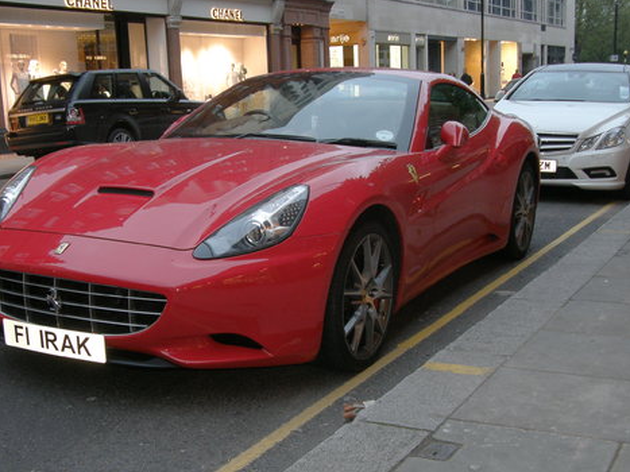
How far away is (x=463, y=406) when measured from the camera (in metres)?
3.16

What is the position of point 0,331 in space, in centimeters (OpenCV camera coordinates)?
(-144, 43, 358)

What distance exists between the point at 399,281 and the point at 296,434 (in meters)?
1.23

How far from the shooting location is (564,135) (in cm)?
889

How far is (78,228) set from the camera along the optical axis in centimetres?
343

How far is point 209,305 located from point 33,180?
1433 millimetres

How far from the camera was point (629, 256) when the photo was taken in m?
5.75

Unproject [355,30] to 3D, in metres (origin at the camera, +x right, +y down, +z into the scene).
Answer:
(2.02, -10.29, 39.30)

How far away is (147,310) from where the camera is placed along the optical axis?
3.19 m

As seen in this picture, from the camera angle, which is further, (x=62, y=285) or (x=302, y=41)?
(x=302, y=41)

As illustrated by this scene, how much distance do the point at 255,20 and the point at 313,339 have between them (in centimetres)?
2724

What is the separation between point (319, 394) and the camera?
3644 millimetres

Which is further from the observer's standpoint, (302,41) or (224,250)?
(302,41)

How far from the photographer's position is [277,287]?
331cm

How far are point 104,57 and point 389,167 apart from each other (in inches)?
827

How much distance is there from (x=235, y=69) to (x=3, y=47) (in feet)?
34.5

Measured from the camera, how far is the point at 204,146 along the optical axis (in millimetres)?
4398

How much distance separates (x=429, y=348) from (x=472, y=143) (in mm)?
1616

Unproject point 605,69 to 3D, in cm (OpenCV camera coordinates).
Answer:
(384, -221, 1049)

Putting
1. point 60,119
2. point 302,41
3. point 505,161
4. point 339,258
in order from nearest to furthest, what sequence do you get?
point 339,258 < point 505,161 < point 60,119 < point 302,41

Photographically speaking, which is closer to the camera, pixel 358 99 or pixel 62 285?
pixel 62 285

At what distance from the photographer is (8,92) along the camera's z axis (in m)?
20.1

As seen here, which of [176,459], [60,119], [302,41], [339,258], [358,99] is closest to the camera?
[176,459]
